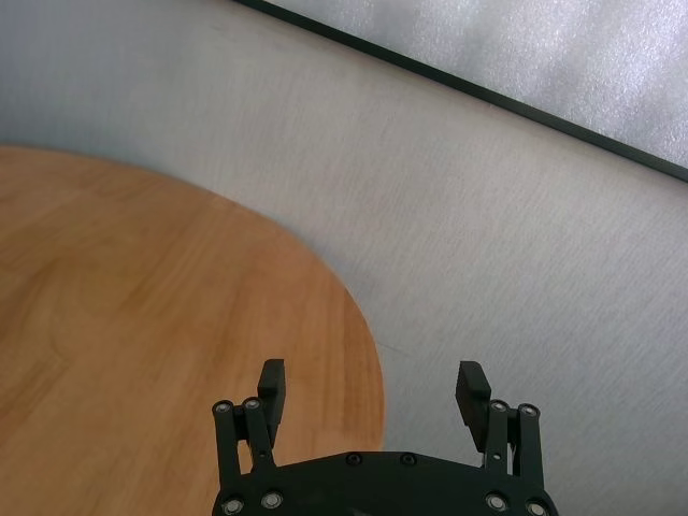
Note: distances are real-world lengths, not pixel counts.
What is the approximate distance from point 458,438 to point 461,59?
1.764ft

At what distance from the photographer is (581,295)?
52.5cm

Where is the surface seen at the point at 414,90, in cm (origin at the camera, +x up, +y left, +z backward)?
(19.3, -8.0, -48.0)

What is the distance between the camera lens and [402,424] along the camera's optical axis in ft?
2.22

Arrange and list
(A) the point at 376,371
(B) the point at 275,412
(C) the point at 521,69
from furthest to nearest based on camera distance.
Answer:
(C) the point at 521,69
(A) the point at 376,371
(B) the point at 275,412

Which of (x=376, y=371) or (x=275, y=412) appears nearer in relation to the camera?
(x=275, y=412)

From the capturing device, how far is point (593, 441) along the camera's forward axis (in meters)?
0.60

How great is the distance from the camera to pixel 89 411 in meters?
0.27

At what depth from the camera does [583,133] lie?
17.04 inches

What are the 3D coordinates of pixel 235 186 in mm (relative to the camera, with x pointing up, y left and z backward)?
(102, 150, -587)

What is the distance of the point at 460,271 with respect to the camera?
55.2 cm

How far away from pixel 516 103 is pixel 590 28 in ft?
0.29

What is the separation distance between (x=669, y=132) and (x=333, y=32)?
1.161 feet

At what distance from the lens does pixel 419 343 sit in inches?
24.01

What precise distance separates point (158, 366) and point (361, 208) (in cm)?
32.3

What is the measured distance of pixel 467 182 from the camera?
1.659 ft

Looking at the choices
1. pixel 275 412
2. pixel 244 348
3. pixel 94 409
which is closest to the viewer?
pixel 275 412

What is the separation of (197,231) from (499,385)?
461 millimetres

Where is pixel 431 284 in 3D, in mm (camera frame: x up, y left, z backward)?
(-32, -118, -570)

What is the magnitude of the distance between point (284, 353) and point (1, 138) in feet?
2.04

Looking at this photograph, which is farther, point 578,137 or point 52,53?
point 52,53

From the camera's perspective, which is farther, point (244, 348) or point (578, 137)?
point (578, 137)

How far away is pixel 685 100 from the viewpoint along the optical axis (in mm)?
402
